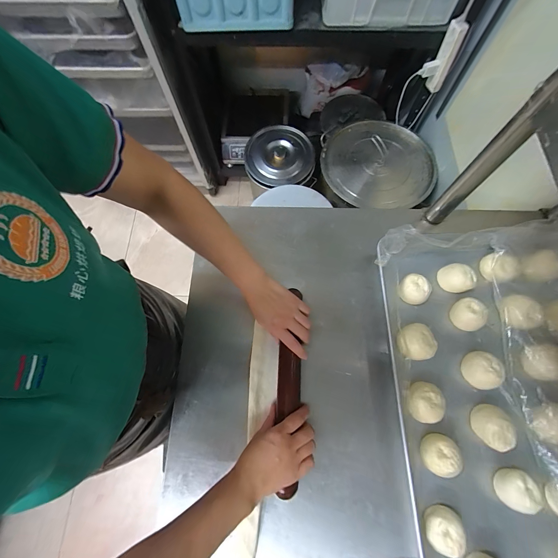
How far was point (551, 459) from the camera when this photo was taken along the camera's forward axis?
410 mm

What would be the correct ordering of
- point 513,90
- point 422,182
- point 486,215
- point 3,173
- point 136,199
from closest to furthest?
point 3,173, point 136,199, point 486,215, point 513,90, point 422,182

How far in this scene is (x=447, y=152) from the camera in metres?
1.098

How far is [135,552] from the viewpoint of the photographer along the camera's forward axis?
27.9cm

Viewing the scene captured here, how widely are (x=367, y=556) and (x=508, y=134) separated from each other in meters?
0.654

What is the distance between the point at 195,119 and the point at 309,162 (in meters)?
0.569

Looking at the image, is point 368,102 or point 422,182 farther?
point 368,102

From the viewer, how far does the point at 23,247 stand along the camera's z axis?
0.525ft

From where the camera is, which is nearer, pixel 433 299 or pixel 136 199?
pixel 136 199

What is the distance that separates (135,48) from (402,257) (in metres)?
1.070

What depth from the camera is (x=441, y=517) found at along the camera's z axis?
38.6 centimetres

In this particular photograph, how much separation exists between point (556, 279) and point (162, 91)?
133.5 cm

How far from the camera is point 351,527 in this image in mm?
415

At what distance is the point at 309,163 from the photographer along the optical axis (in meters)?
1.189

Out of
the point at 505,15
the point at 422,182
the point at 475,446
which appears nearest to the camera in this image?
the point at 475,446

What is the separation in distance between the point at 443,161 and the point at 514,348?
0.930m

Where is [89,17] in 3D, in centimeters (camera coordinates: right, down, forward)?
(-57.5, -79.6, 80.1)

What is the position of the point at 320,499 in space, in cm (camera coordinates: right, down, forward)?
(6.6, 35.5, 42.4)

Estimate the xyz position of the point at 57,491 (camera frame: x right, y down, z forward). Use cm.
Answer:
(-24.2, 23.3, 28.8)

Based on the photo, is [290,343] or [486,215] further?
[486,215]

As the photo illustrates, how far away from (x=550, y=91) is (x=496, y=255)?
0.274m

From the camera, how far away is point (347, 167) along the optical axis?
1.108 m

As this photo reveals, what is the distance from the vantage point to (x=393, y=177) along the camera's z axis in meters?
1.065
